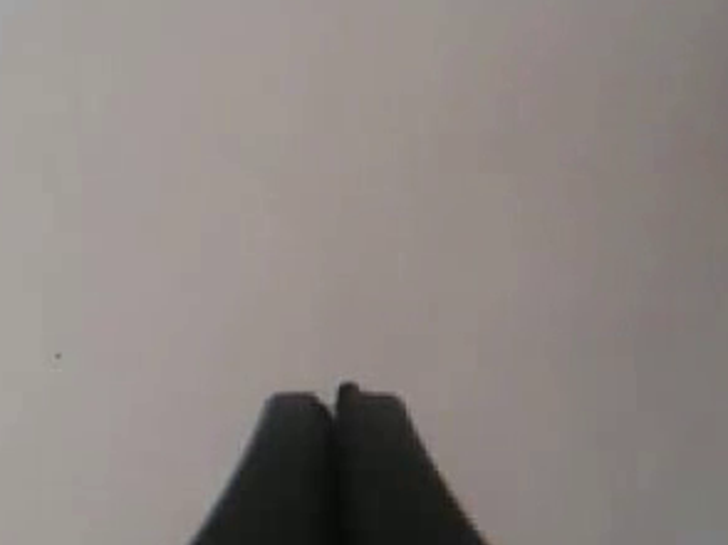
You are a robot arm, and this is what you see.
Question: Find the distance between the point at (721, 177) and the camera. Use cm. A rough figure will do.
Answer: I'd estimate 30 cm.

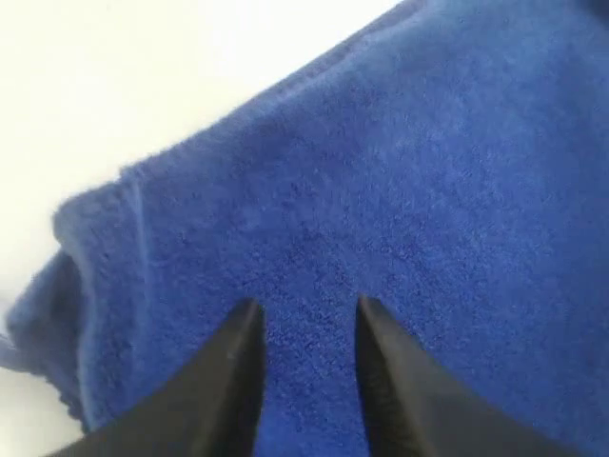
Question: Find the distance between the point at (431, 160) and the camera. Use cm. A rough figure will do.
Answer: I'd estimate 18 cm.

